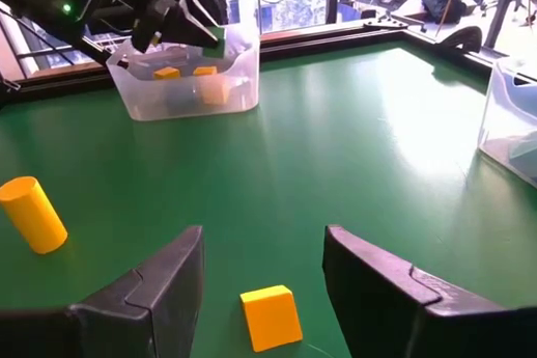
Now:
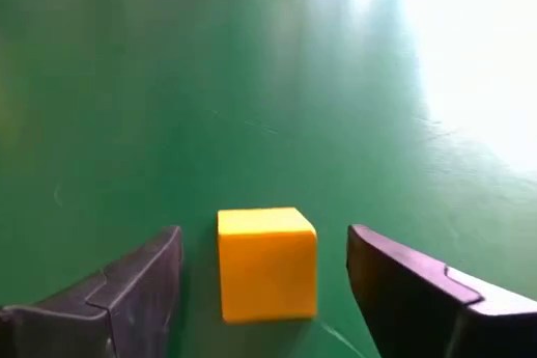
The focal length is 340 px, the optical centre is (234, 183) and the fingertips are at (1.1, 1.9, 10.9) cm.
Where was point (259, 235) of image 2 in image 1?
[265, 298]
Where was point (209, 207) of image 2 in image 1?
[235, 291]
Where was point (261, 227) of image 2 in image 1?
[266, 294]
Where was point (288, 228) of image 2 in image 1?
[278, 293]
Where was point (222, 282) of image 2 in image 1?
[250, 329]
